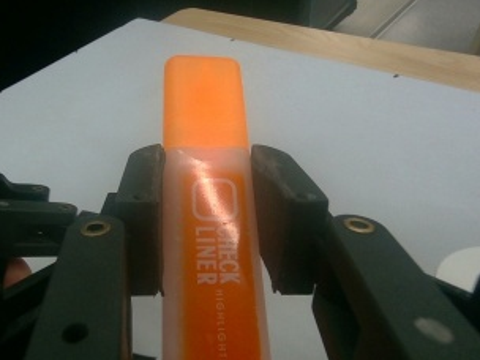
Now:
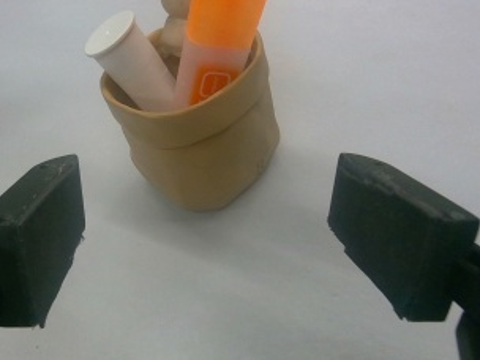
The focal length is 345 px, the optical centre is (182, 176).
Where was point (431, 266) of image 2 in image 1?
on the gripper
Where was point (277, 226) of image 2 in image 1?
out of view
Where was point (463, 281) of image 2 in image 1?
on the gripper
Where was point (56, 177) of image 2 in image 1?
on the gripper
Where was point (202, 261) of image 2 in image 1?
out of view
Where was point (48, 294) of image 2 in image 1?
on the gripper
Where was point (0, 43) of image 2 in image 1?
[159, 109]
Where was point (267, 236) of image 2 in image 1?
out of view
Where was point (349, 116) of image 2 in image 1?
out of view
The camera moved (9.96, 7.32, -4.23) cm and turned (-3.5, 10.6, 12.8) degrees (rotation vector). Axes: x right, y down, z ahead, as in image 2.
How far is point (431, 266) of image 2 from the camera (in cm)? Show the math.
In image 1: it moves with the camera, so can't triangulate
Depth by eye ≈ 7.0 cm
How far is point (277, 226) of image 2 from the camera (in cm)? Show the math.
In image 1: out of view, so can't triangulate
Depth by eye ≈ 18.1 cm
